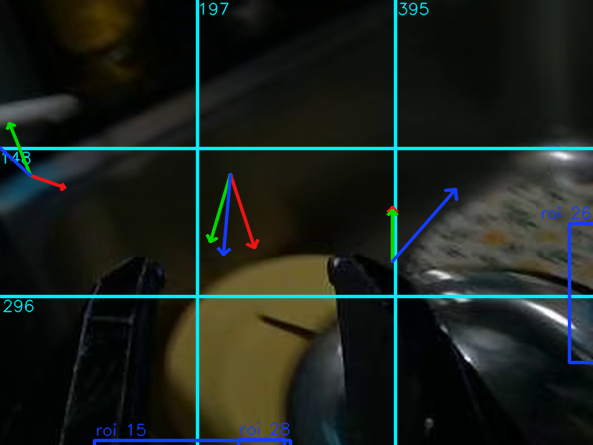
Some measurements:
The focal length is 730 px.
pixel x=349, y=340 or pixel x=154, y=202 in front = pixel x=349, y=340
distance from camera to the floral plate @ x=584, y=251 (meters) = 0.497
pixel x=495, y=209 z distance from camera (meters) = 0.541
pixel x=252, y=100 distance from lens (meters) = 0.504
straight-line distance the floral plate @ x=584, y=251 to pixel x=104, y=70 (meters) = 0.345
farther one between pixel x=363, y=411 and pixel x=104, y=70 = pixel x=104, y=70
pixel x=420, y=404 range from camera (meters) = 0.079
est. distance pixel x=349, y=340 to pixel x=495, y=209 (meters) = 0.456
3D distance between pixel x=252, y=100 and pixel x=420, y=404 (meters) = 0.439
